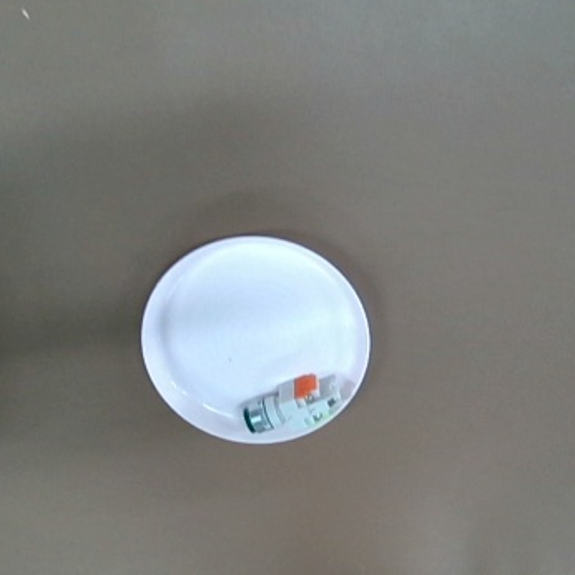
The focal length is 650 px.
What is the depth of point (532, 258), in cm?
52.5
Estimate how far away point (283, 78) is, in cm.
45.5
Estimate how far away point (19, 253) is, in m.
0.49
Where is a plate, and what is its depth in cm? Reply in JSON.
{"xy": [250, 314], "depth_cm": 52.6}
